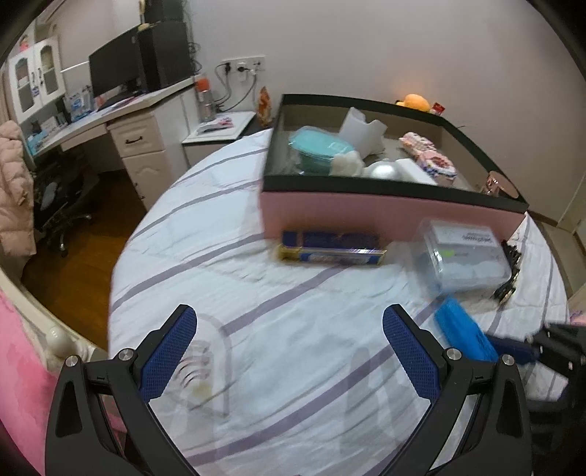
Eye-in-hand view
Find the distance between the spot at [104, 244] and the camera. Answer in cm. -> 111.6cm.
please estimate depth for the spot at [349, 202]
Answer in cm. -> 15.1cm.
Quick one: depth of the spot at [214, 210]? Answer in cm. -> 20.1cm.
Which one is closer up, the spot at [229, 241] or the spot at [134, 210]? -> The spot at [229, 241].
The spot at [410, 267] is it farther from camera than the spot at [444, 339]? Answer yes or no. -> Yes.
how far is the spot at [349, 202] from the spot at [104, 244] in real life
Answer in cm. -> 156.8cm.
